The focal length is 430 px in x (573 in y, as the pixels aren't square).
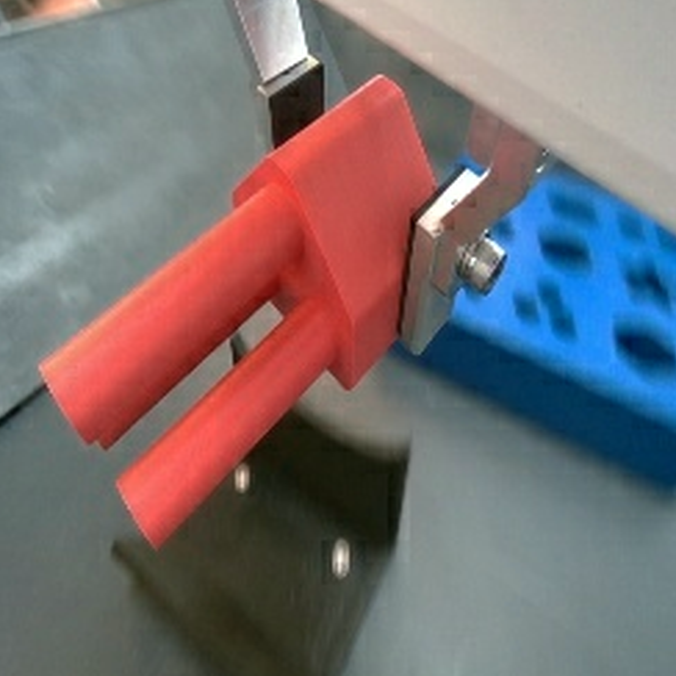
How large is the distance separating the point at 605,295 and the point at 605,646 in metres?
0.194

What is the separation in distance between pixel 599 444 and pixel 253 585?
0.790ft

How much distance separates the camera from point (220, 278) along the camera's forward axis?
0.108 m

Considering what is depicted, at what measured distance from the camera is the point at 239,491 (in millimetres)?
277

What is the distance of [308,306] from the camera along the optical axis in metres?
0.130

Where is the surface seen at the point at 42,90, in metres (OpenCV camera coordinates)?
(-0.257, -0.162, 0.373)

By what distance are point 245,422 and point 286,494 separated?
173 millimetres

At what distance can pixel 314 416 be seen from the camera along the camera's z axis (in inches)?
9.89

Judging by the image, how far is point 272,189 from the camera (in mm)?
120

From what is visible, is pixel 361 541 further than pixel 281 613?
Yes

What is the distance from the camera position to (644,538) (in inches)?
10.73

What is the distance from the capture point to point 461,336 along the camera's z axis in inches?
12.62

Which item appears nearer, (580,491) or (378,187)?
(378,187)

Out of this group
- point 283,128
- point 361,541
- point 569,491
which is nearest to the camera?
point 283,128

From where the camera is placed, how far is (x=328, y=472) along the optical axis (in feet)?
0.852

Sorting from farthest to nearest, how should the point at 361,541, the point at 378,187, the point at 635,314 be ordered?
1. the point at 635,314
2. the point at 361,541
3. the point at 378,187

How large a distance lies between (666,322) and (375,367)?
0.714 feet

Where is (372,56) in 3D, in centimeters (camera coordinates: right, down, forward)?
(4.8, -29.4, 60.0)

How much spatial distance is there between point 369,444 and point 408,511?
6.9 cm

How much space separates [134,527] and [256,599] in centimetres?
9.1

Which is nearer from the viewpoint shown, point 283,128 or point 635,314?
point 283,128

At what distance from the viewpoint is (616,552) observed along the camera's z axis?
26.7 centimetres

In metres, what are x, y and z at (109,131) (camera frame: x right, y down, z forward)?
(-0.214, -0.145, 0.400)
